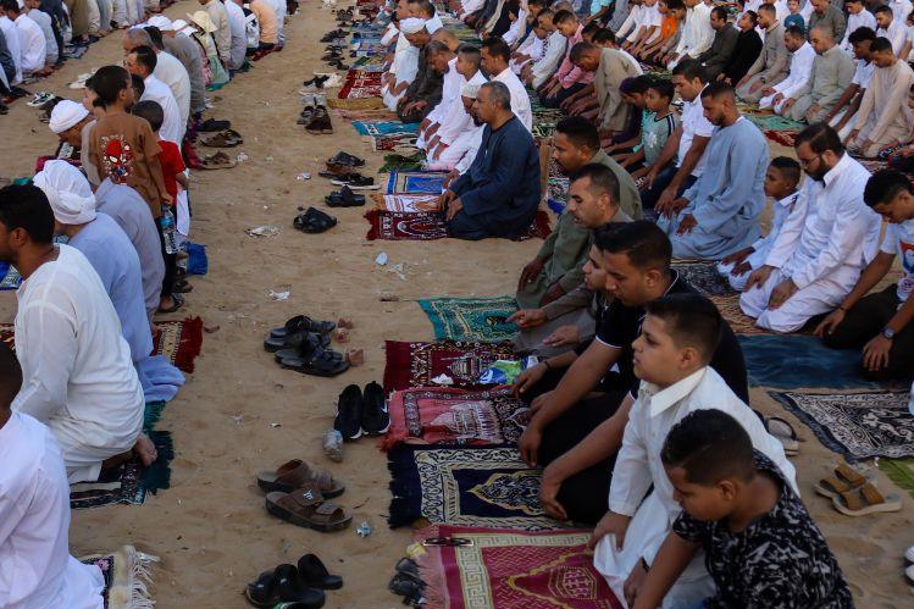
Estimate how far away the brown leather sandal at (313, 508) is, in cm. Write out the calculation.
Edge pixels: (264, 496), (352, 519)
True size across the line of sight ≈ 37.7 cm
Size in pixels = √((352 − 264)² + (519 − 496)²) = 91 px
Focal length ≈ 1000 px
Depth = focal length × true size ÷ size in pixels = 1000 × 37.7 ÷ 91 = 414.3 cm
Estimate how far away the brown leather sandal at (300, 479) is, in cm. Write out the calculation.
Edge pixels: (256, 478), (344, 486)
True size across the line of sight ≈ 38.8 cm
Size in pixels = √((344 − 256)² + (486 − 478)²) = 88 px
Depth = focal length × true size ÷ size in pixels = 1000 × 38.8 ÷ 88 = 440.9 cm
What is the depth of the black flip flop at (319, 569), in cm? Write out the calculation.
Edge pixels: (300, 557), (337, 589)
True size across the line of sight ≈ 18.8 cm
Size in pixels = √((337 − 300)² + (589 − 557)²) = 49 px
Depth = focal length × true size ÷ size in pixels = 1000 × 18.8 ÷ 49 = 383.7 cm
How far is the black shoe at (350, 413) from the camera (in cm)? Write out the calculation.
Edge pixels: (350, 384), (347, 442)
True size across the line of sight ≈ 28.6 cm
Size in pixels = √((350 − 347)² + (442 − 384)²) = 58 px
Depth = focal length × true size ÷ size in pixels = 1000 × 28.6 ÷ 58 = 493.1 cm
